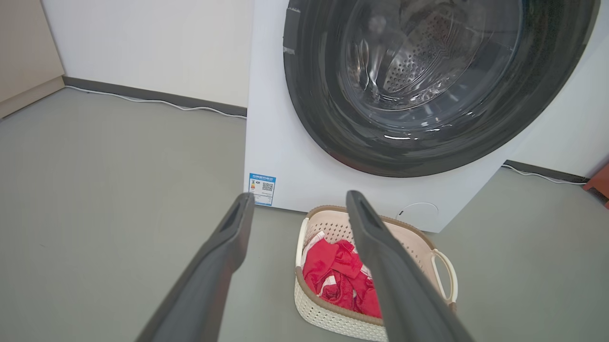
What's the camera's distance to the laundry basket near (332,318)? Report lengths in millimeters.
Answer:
Roughly 400 mm from the viewpoint.
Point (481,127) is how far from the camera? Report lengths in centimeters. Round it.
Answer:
Its depth is about 46 cm.
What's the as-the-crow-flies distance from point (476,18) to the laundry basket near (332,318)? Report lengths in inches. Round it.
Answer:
That's roughly 23 in.
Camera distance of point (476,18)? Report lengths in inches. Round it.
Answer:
Its depth is about 15 in.
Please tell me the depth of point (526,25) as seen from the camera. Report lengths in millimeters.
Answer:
The depth is 351 mm.
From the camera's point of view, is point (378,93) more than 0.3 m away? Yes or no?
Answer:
yes
